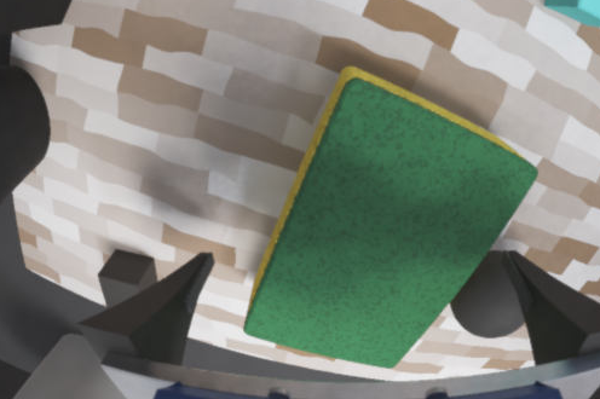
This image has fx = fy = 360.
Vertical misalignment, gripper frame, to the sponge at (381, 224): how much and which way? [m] Up: 0.02 m.
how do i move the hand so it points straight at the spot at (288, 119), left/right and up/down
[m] Left: 0.03 m and up: 0.04 m.
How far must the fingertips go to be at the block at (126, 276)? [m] 0.10 m.
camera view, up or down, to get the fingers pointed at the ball Down.
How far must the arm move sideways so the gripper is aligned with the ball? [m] Right: 0.05 m.
